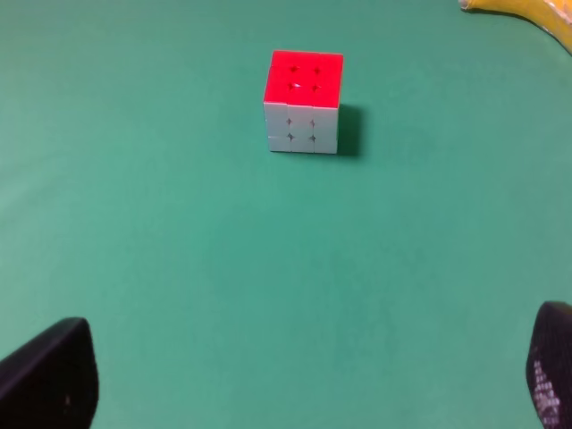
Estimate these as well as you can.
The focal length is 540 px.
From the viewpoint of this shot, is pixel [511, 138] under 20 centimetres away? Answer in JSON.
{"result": false}
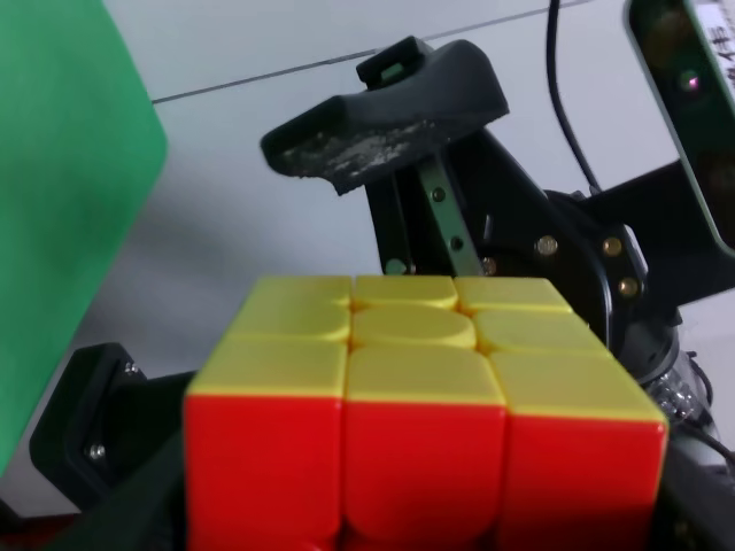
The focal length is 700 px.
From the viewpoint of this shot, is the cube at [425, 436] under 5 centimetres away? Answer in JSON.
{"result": false}
